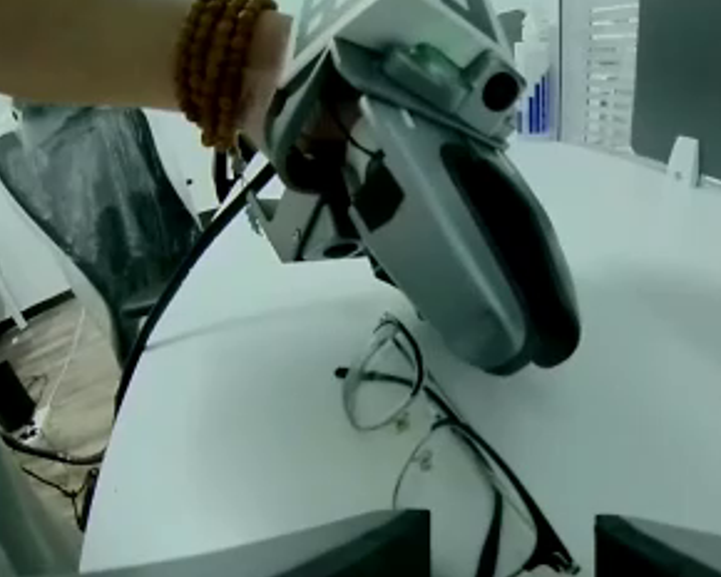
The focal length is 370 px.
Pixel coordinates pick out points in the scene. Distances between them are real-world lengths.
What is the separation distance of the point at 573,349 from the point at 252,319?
21.8 centimetres

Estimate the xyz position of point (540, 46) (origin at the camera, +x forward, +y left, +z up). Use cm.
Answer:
(56.7, -28.5, 45.3)

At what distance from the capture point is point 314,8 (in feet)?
0.499

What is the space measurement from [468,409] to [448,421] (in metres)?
0.011

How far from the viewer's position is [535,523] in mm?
104

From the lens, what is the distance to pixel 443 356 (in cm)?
19.3

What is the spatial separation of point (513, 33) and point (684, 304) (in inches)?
28.42

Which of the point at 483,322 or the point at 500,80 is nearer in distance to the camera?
the point at 483,322

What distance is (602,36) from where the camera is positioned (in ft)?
1.445

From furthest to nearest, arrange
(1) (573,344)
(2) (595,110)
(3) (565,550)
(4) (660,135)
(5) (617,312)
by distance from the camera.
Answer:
1. (2) (595,110)
2. (4) (660,135)
3. (5) (617,312)
4. (1) (573,344)
5. (3) (565,550)

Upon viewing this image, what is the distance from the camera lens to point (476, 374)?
0.175 metres

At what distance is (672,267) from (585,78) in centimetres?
49.2

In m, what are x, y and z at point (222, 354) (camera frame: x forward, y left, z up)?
(0.248, 0.088, -0.040)

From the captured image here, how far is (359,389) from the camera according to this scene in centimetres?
18.9

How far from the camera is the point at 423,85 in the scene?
5.77 inches

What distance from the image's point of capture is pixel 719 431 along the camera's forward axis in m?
0.098

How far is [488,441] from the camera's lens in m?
0.140

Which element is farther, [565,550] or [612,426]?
[612,426]

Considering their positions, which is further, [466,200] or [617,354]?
[617,354]

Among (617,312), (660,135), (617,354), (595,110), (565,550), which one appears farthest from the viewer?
(595,110)

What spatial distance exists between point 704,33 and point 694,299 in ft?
1.140

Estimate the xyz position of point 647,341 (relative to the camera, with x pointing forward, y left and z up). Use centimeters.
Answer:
(15.4, -14.7, -2.7)

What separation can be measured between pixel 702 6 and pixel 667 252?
0.318m
